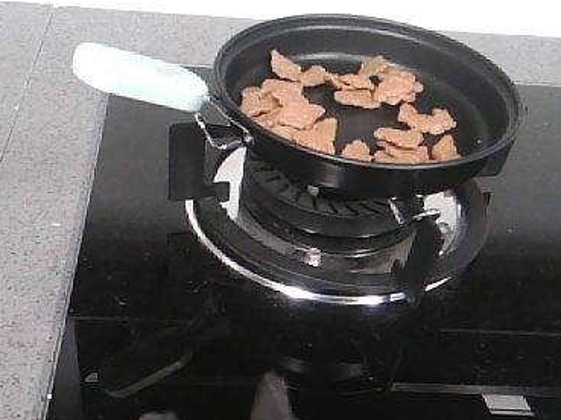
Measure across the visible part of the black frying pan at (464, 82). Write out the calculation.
Physical size ≈ 21.3 cm
Opposite edges: (77, 50), (514, 137)
Size in the image = √((514 - 77)² + (137 - 50)²) = 446 px
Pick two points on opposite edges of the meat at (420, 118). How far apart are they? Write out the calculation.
Physical size ≈ 3.2 cm
Opposite edges: (399, 116), (455, 123)
Size in the image = √((455 - 399)² + (123 - 116)²) = 56 px
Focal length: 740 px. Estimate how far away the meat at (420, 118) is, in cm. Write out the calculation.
Distance = focal length × physical size / size in the image = 740 × 3.2 / 56 = 42.3 cm
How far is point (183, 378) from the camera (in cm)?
35.6
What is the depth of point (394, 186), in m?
0.35
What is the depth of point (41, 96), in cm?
53.9
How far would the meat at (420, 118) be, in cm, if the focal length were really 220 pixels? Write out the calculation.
Distance = focal length × physical size / size in the image = 220 × 3.2 / 56 = 12.6 cm
